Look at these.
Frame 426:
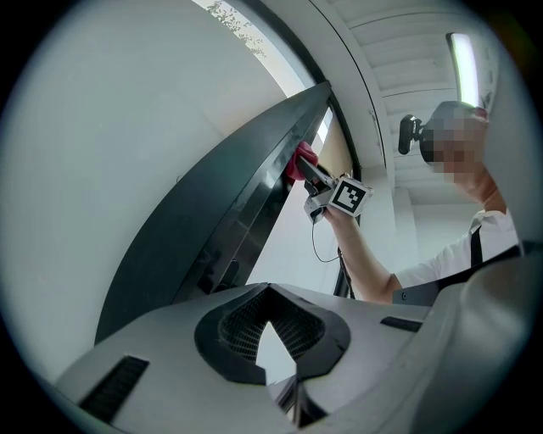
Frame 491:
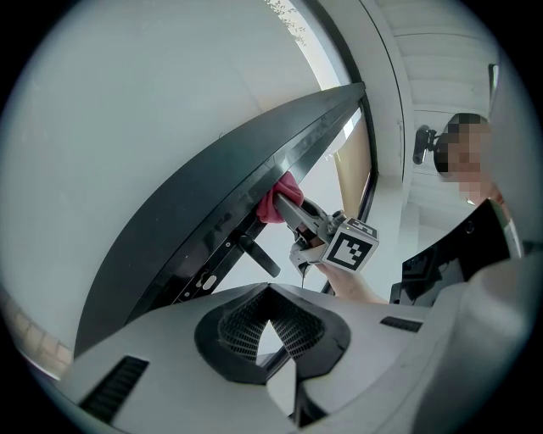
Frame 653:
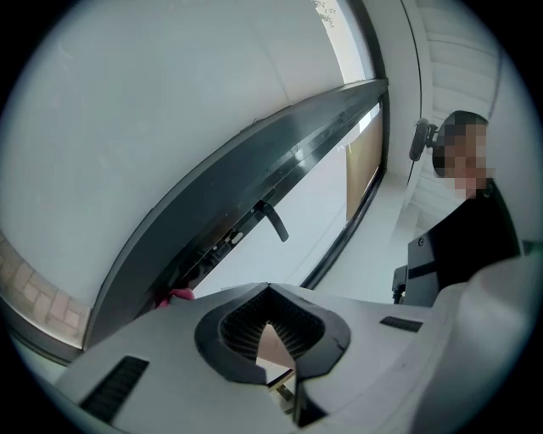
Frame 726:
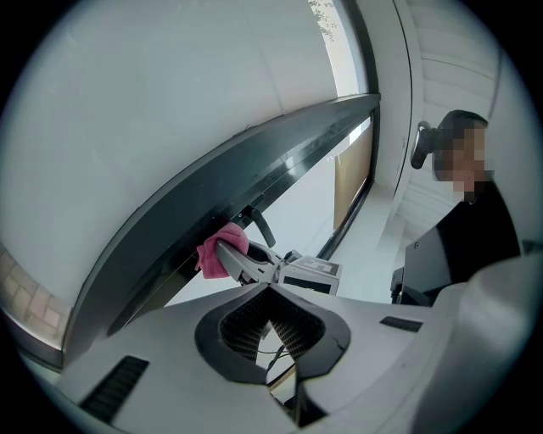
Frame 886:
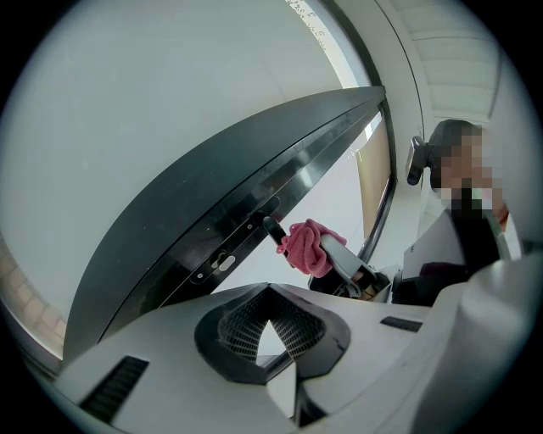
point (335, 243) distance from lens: 195 millimeters.
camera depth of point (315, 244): 196 millimeters.
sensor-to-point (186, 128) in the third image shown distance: 165 millimeters.
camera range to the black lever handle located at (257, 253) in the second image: 217 millimeters.
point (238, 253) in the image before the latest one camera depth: 200 millimeters.
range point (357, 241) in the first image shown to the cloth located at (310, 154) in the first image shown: 243 millimeters.
